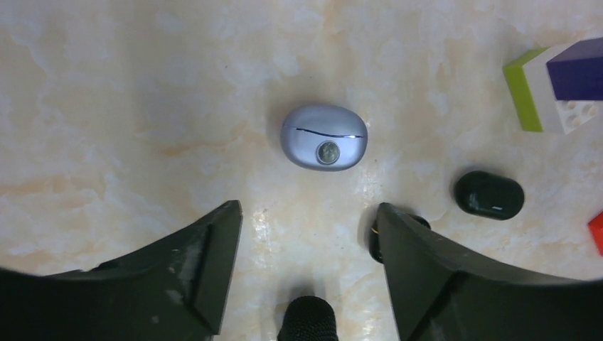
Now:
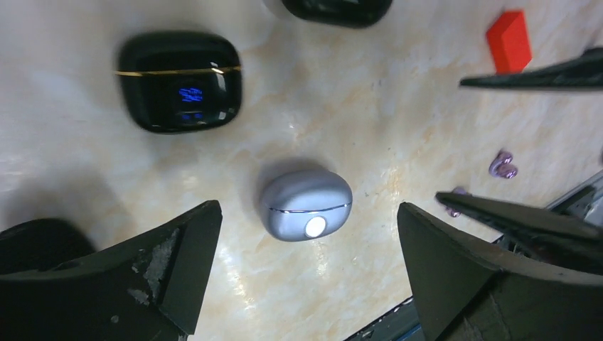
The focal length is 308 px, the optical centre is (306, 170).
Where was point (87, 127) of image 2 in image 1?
[342, 251]
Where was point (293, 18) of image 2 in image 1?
[457, 207]
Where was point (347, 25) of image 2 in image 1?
[491, 219]
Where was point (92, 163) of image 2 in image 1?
[336, 269]
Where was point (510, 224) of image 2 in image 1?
moved
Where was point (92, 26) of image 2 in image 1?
[364, 206]
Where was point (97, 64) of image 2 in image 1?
[359, 222]
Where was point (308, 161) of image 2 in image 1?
hidden
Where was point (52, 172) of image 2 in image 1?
[318, 270]
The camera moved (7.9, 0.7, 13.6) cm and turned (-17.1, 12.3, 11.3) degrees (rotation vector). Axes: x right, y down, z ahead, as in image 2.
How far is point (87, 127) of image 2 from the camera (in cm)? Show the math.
In image 1: (342, 251)
Lens distortion: small
With the camera's turn undone = (342, 251) rotated by (17.1, -12.3, -11.3) degrees = (281, 156)
Shift in x = 281 − 87 = 194 px
Pixels from centre = 281 − 306 = -25 px
Depth = (focal length × move right − pixels from centre × move ahead) / shift = (308 × 7.9 − (-25) × 13.6) / 194 = (2433.2 − (-340)) / 194 = 2773.2 / 194 = 14.3 cm
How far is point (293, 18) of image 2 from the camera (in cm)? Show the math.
In image 1: (457, 207)
Lens distortion: small
With the camera's turn undone = (457, 207) rotated by (17.1, -12.3, -11.3) degrees = (379, 93)
Shift in x = 379 − 293 = 86 px
Pixels from centre = 379 − 306 = 73 px
Depth = (focal length × move right − pixels from centre × move ahead) / shift = (308 × 7.9 − 73 × 13.6) / 86 = (2433.2 − 992.8) / 86 = 1440.4 / 86 = 16.7 cm
